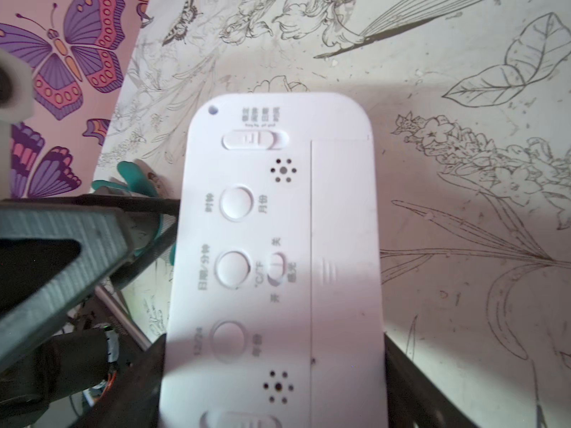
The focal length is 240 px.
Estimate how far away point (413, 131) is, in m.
0.176
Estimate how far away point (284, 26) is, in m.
0.259
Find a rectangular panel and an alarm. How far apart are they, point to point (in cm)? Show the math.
Rectangular panel: at (341, 222), depth ≈ 8.8 cm
Alarm: at (278, 240), depth ≈ 8.9 cm
Gap in the image plane ≈ 2.4 cm
Depth gap = 8.9 − 8.8 = 0.1 cm
Total distance = √(gap in the image plane² + depth gap²) = √(2.4² + 0.1²) = 2.4 cm
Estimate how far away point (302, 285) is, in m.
0.085
